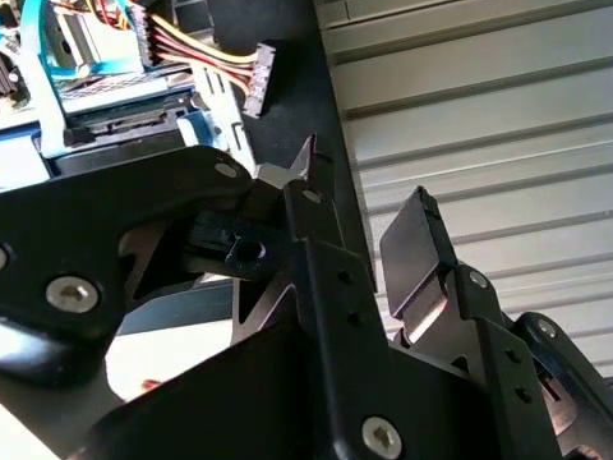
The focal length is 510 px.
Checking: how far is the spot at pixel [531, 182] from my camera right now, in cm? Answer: 37.3 cm.
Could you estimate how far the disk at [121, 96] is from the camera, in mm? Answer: 214 mm.
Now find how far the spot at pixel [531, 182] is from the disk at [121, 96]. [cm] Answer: 29.5 cm.
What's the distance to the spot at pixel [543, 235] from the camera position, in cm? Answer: 39.4 cm.
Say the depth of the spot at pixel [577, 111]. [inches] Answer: 13.6 in.
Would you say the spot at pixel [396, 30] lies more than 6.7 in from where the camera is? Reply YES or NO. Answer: YES.
